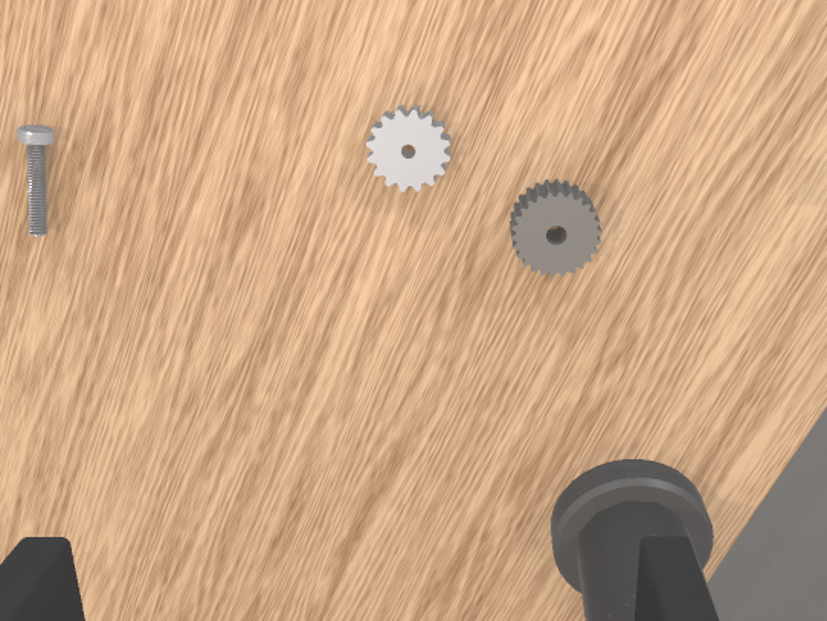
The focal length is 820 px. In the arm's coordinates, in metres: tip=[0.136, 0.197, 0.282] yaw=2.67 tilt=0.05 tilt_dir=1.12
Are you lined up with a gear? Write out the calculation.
Gear: pixel (412, 135)
Going straight down, the gripper lands at: (442, 146)
Gap right in the picture ≈ -0.014 m
Gap up in the picture ≈ 0.005 m
Picture right, in the arm's axes = (cos(yaw), sin(yaw)) = (cos(2.67), sin(2.67)) = (-0.891, 0.454)
Picture up, in the arm's axes = (-sin(yaw), cos(yaw)) = (-0.454, -0.891)
Move = gap right · picture right + gap up · picture up = -0.014 · (-0.891, 0.454) + 0.005 · (-0.454, -0.891) = (0.010, -0.011) m
Goal = tip + move = (0.136, 0.197) + (0.010, -0.011) = (0.146, 0.186) m
Distance to move = √(0.010² + (-0.011)²) = 0.015 m
Lined up (within 0.02 m)? 0.015 < 0.02, so yes
